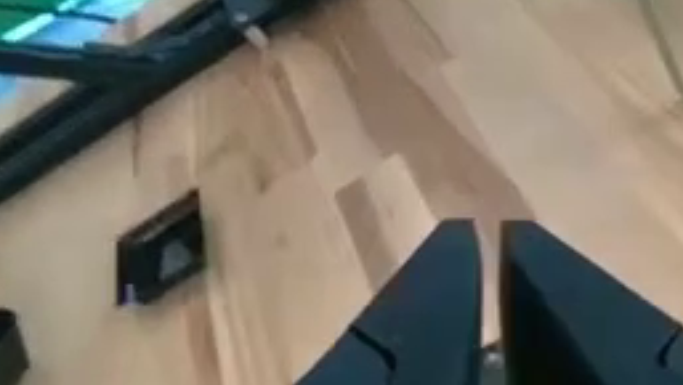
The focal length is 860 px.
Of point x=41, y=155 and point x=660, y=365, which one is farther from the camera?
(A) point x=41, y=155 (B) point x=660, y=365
(A) point x=41, y=155
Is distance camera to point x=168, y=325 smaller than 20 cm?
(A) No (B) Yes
(A) No
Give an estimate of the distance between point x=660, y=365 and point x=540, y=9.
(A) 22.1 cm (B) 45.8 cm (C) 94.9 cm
(B) 45.8 cm
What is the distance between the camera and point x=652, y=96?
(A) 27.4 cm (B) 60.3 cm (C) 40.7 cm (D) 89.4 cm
(C) 40.7 cm
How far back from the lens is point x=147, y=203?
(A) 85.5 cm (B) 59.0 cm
(B) 59.0 cm
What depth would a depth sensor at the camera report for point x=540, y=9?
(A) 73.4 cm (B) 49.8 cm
(B) 49.8 cm
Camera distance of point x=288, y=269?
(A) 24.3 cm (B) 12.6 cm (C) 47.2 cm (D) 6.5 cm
(C) 47.2 cm
